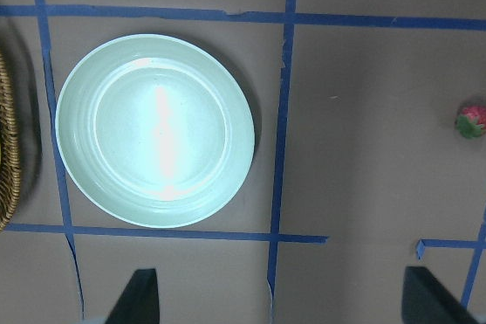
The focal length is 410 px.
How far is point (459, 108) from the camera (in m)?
0.417
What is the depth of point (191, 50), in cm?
37.9
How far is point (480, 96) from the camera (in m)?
0.412
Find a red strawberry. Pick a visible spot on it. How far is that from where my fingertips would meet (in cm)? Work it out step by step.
Where the fingertips would meet: pixel (279, 276), depth: about 15.9 cm
Red strawberry: pixel (473, 122), depth: about 39.3 cm
Ahead = object depth - fingertip depth = 39.3 - 15.9 = 23.4 cm
Right of the fingertips: about 20.4 cm
Down from the fingertips: about -9.2 cm
Distance = sqrt(ahead^2 + right^2 + down^2) = sqrt(23.4^2 + 20.4^2 + (-9.2)^2) = 32.4 cm
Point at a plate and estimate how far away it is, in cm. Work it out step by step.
Location: (154, 134)
Opposite edges: (82, 59), (226, 203)
Size in the image = sqrt((226 - 82)^2 + (203 - 59)^2) = 204 px
Actual size: about 19.7 cm
Depth = focal length * actual size / size in the image = 410 * 19.7 / 204 = 39.6 cm
